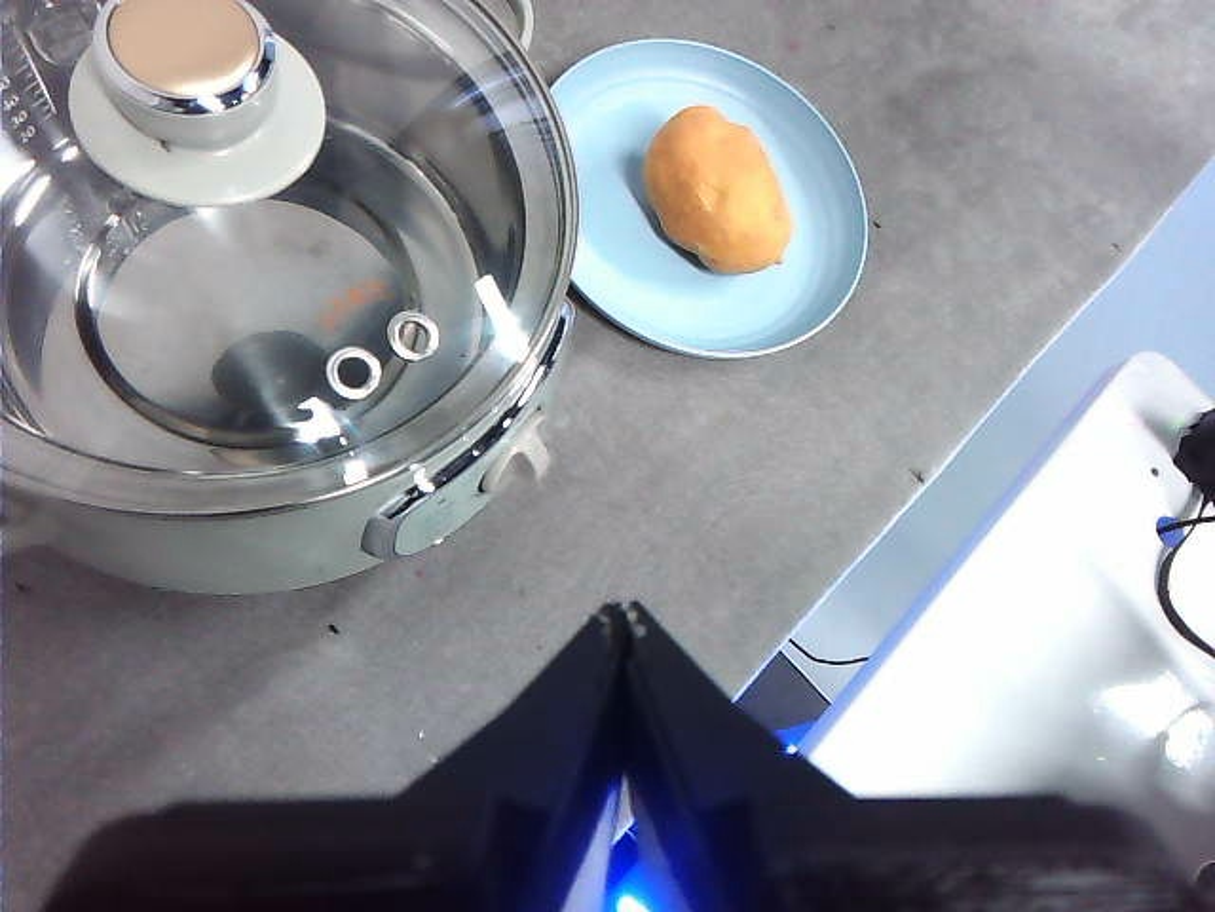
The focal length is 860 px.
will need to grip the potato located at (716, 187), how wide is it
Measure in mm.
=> Approximately 69mm.
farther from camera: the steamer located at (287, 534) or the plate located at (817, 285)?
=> the plate
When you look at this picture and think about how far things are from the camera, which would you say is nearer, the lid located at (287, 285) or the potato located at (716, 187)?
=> The lid is in front.
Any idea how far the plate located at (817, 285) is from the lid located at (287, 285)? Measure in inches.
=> Roughly 11.3in in a straight line.
